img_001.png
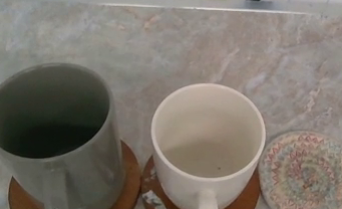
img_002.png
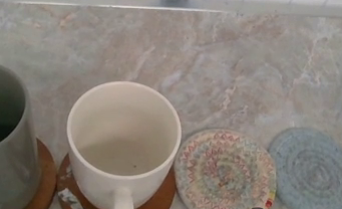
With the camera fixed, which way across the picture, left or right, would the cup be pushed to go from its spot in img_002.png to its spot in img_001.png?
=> right
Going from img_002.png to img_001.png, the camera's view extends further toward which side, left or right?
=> left
